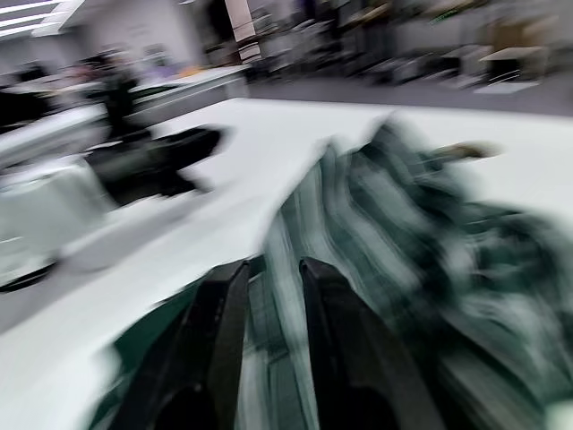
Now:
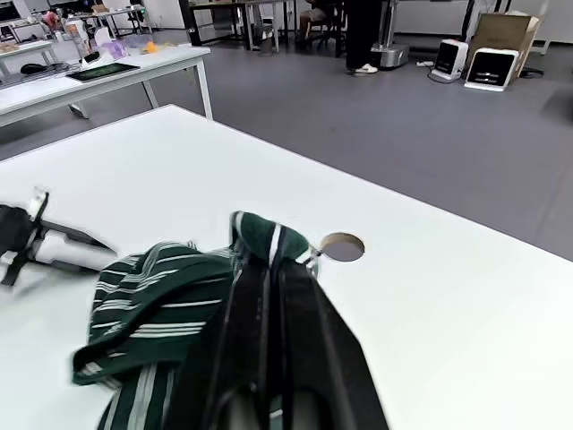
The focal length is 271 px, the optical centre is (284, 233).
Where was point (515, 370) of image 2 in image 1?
out of view
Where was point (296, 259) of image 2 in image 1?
on the gripper
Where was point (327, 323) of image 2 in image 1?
on the gripper
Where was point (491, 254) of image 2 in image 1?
out of view
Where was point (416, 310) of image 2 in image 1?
out of view
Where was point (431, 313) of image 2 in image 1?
out of view
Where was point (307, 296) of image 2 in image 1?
on the gripper
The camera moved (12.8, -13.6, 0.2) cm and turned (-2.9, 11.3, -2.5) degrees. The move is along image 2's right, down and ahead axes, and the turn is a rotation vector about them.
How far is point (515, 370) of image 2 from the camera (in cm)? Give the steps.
In image 1: out of view, so can't triangulate
Estimated depth: about 21.0 cm
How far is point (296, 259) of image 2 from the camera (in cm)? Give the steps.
In image 1: it moves with the camera, so can't triangulate
Estimated depth: about 9.3 cm
